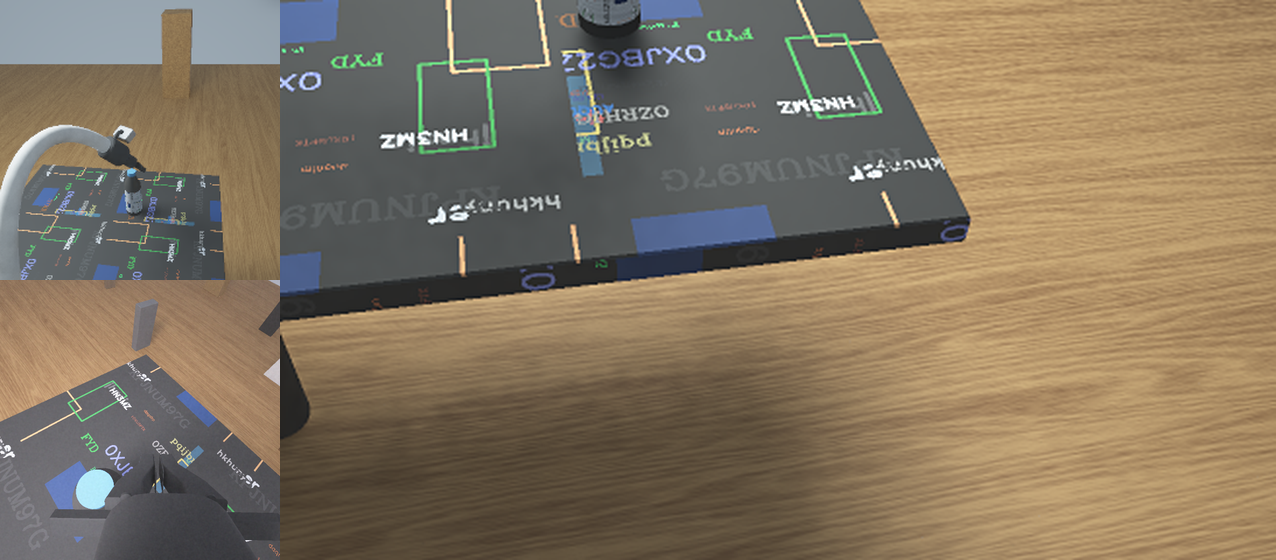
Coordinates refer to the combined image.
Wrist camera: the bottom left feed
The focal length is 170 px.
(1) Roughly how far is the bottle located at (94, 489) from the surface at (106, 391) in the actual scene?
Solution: 12.1 inches
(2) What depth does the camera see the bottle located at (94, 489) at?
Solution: 5.4 inches
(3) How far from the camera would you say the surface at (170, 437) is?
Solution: 14.6 inches
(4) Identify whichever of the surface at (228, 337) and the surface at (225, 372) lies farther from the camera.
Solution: The surface at (228, 337)
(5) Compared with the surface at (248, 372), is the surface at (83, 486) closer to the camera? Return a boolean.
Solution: True
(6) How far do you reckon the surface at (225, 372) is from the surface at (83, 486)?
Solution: 72.9 inches
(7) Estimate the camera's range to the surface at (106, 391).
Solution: 16.2 inches
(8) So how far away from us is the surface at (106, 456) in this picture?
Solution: 13.0 inches
